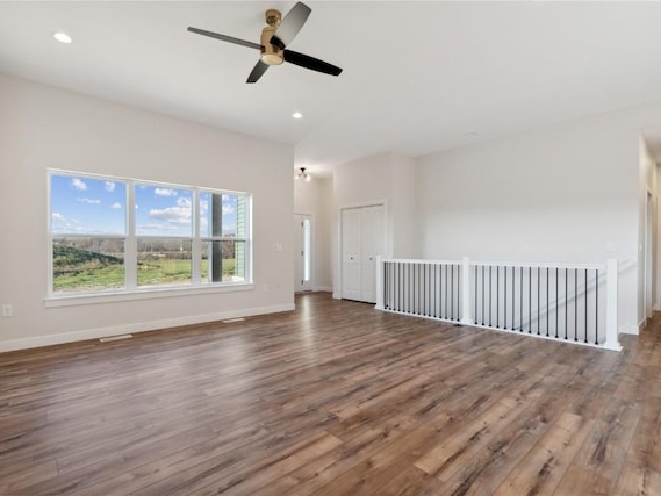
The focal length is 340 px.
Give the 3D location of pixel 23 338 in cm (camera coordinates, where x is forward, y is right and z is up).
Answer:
(369, -346, -102)

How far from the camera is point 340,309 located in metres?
6.31

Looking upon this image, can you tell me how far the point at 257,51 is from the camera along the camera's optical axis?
3.24 m

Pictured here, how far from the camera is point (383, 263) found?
6303 mm

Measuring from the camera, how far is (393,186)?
676 centimetres

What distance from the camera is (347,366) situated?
325 centimetres

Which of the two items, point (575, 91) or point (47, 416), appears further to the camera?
point (575, 91)

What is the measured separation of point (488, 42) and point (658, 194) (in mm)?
5786

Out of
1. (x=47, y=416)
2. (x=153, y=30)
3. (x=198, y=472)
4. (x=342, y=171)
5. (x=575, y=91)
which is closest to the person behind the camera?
(x=198, y=472)

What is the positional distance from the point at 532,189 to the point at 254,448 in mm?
5667

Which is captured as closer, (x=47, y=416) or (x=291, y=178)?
(x=47, y=416)

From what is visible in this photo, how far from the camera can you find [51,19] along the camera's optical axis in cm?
273

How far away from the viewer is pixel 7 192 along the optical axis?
11.9 ft

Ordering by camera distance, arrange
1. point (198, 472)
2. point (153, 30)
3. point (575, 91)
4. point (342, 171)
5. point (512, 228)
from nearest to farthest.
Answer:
point (198, 472)
point (153, 30)
point (575, 91)
point (512, 228)
point (342, 171)

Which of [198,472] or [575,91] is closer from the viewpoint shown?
[198,472]

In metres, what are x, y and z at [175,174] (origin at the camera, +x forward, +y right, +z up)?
(4.85, -2.27, 1.07)

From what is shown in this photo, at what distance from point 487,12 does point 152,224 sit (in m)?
4.59

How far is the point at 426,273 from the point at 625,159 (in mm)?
3396

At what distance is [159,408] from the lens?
2393 millimetres

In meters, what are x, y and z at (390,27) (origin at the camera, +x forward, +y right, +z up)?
(2.91, 0.52, 1.90)

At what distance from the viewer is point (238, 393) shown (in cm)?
265

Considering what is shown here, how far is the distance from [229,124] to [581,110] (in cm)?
504

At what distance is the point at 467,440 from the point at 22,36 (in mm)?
4808
